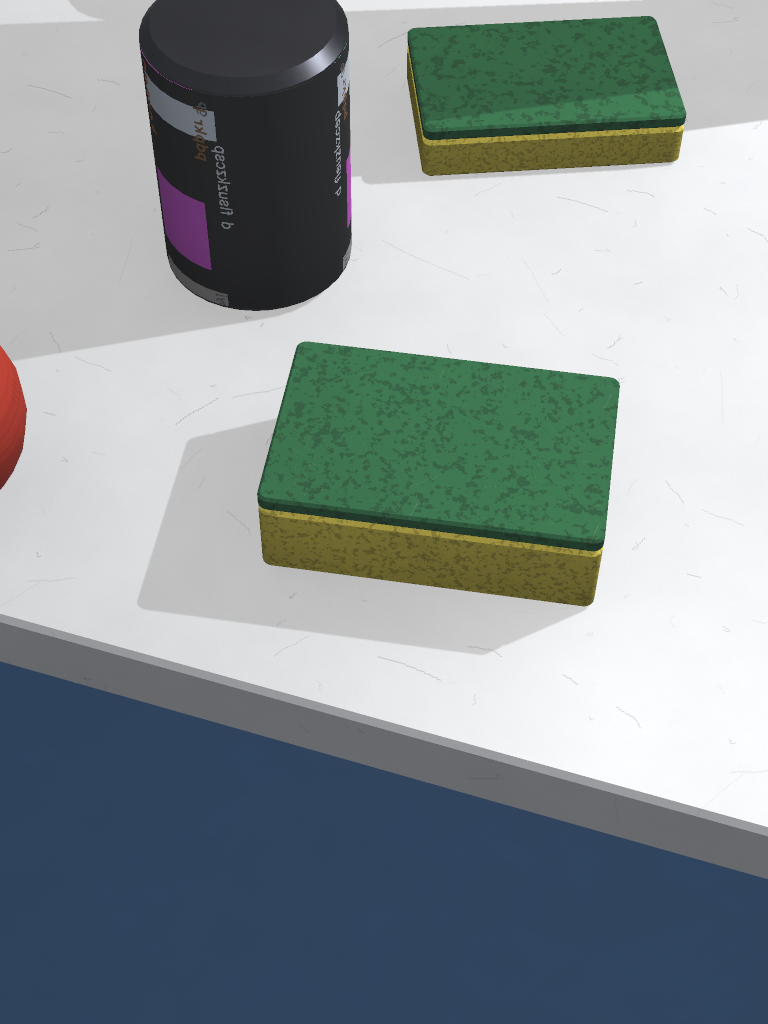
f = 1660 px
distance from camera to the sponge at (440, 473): 55 cm.
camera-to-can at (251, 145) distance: 58 cm.
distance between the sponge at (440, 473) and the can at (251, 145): 14 cm.
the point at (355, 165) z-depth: 70 cm.
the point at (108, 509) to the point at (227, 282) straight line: 11 cm.
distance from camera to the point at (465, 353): 64 cm.
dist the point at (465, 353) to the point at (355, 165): 12 cm.
